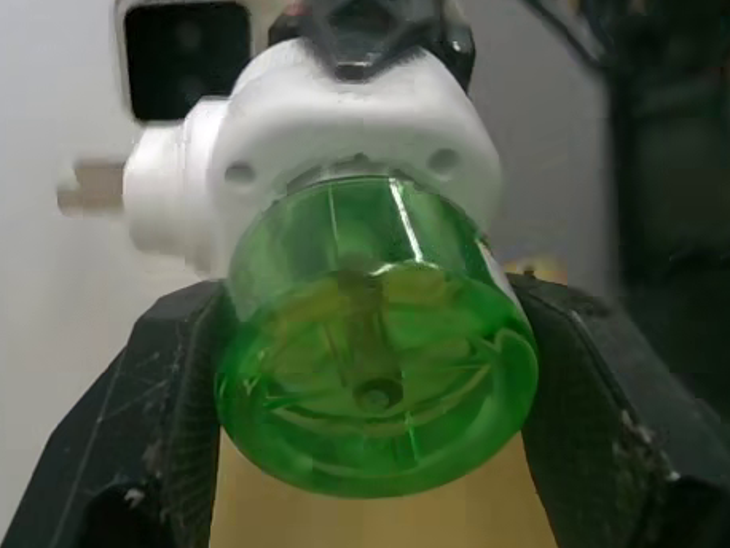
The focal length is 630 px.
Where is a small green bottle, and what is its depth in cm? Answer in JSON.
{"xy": [378, 371], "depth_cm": 7.9}
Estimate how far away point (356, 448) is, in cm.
8.5
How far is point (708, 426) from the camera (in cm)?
6.0
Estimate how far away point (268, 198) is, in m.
0.107
